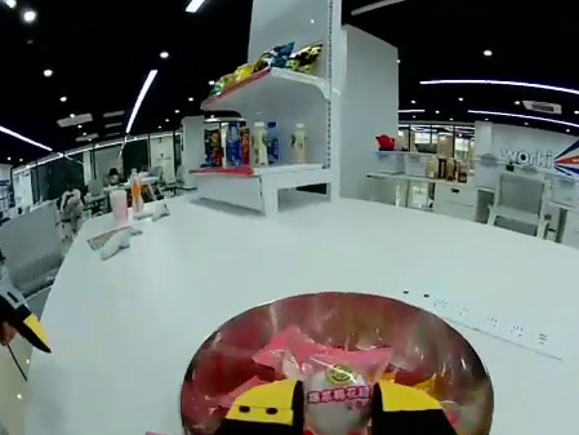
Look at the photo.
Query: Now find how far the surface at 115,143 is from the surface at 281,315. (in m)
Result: roughly 7.991 meters
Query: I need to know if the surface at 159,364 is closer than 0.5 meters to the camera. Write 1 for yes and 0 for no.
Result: 1
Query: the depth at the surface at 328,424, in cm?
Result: roughly 8.4 centimeters
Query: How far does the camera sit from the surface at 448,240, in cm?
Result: roughly 61.2 centimeters
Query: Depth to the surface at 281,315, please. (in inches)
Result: roughly 9.0 inches
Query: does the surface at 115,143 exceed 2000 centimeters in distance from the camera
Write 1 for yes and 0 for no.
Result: 0
